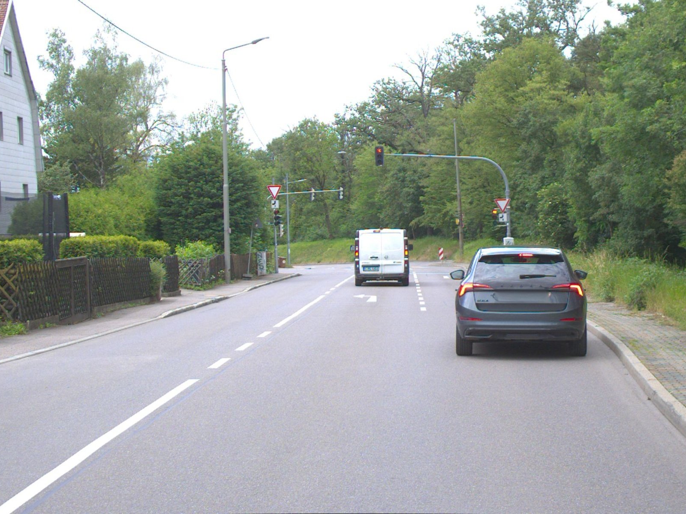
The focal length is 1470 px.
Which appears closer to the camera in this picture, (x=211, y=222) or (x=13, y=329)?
(x=13, y=329)

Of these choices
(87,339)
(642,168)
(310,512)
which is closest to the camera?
(310,512)

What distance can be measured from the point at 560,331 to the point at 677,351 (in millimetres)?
2536

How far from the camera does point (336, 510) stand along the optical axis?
879 centimetres

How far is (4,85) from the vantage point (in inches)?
2434

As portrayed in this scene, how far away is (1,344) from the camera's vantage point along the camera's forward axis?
2521 cm

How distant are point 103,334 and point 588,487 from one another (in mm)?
19236

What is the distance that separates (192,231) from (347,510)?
2021 inches

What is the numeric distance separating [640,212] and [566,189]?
17.7 m

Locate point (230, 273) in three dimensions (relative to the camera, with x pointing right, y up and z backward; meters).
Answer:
(-4.05, -0.58, -52.62)

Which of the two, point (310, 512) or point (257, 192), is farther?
point (257, 192)

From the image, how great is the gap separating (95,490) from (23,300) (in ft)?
57.9

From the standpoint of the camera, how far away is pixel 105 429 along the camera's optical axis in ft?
41.4

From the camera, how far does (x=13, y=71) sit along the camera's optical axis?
63579 mm

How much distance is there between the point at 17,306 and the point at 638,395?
14.1 m

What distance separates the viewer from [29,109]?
6626 centimetres

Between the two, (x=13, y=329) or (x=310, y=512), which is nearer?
(x=310, y=512)

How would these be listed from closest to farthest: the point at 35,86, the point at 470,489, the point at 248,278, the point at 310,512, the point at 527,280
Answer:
the point at 310,512 < the point at 470,489 < the point at 527,280 < the point at 248,278 < the point at 35,86

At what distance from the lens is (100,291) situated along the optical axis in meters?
32.2

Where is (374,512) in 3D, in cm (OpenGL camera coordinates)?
(19, -150, -871)

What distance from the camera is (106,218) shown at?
52.6 m

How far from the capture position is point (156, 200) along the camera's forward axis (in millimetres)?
62588

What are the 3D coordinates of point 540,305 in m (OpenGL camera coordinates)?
(2.46, -0.61, -18.31)
